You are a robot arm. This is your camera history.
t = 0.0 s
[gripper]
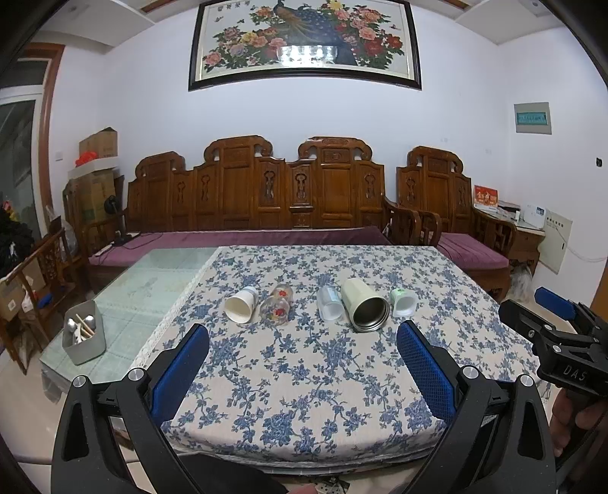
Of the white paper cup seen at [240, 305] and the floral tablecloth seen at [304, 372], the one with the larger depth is the white paper cup.
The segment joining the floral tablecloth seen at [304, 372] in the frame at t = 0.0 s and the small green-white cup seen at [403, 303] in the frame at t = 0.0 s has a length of 11.9 in.
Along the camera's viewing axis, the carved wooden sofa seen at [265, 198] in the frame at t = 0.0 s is 62.2 in out.
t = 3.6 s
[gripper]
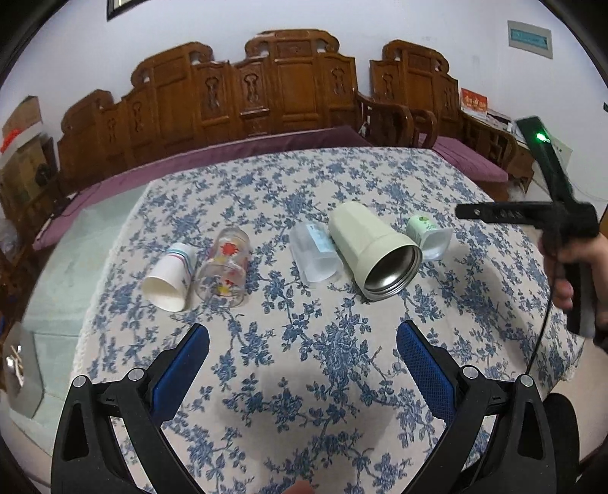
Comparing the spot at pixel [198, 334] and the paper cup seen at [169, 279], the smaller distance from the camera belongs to the spot at pixel [198, 334].
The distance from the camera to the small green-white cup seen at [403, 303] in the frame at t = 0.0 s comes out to 21.2 in.
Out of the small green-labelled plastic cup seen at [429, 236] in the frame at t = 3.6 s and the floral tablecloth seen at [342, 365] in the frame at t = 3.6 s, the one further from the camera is the small green-labelled plastic cup.
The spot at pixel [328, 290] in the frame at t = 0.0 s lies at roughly 22.1 in from the camera.
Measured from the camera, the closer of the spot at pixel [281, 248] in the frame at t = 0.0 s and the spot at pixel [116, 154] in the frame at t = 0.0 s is the spot at pixel [281, 248] in the frame at t = 0.0 s.
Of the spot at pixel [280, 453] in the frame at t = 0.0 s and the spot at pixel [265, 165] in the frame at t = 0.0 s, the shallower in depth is the spot at pixel [280, 453] in the frame at t = 0.0 s.
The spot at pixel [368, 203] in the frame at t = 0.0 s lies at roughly 61.7 in from the camera.
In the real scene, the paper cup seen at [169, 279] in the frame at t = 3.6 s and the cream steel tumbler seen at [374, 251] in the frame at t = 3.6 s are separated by 9.9 in, point to point.
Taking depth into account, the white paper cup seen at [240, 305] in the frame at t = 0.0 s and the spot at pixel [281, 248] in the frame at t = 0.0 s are 18.8 in apart.
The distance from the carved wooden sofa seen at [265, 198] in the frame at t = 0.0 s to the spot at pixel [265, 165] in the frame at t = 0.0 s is 9.4 in.
